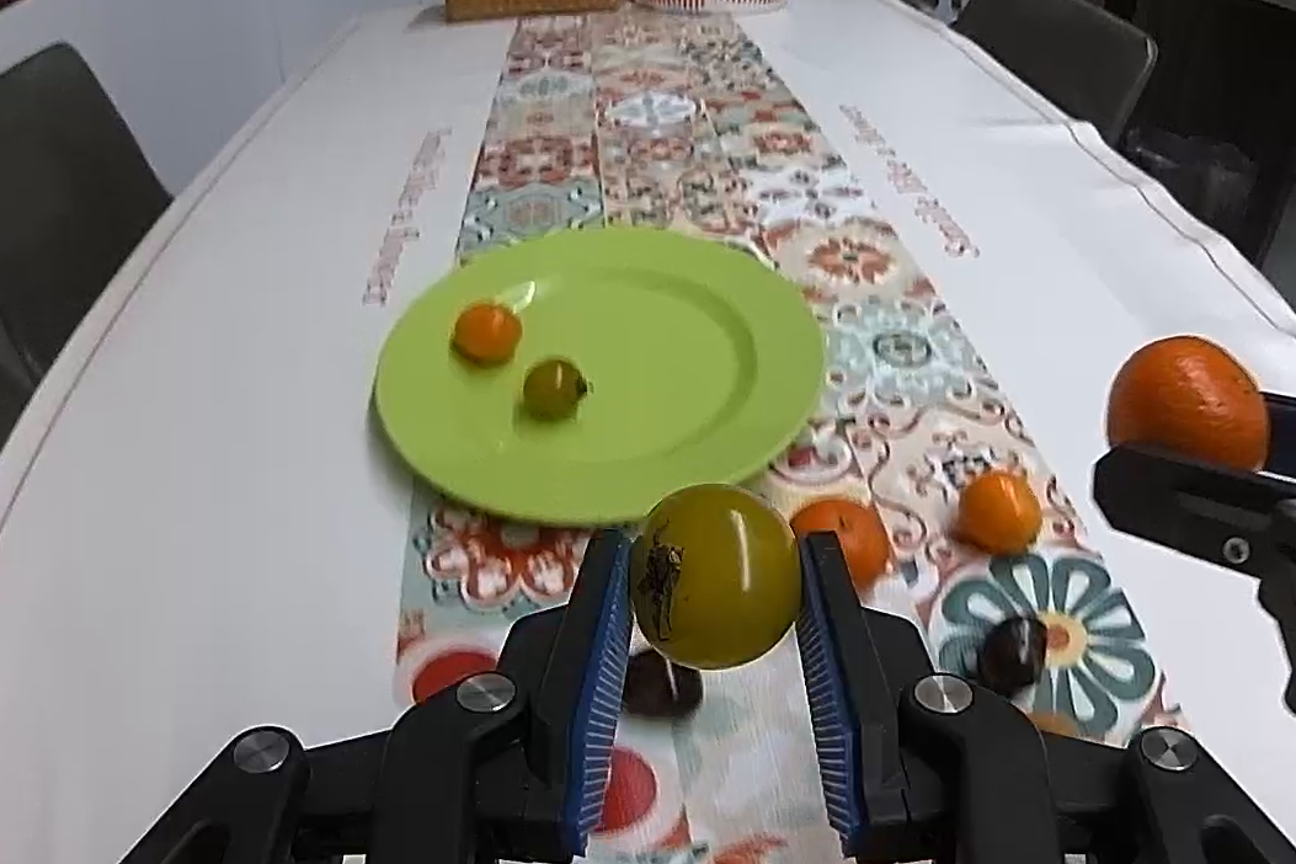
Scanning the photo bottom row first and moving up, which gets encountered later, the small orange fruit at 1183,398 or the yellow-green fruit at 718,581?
the small orange fruit
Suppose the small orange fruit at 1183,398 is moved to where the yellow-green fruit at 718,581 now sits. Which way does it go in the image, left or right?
left
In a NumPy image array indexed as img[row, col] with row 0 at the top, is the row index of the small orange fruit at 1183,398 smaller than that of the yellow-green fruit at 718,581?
yes
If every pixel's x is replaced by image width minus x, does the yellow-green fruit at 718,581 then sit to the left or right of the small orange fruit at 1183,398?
right
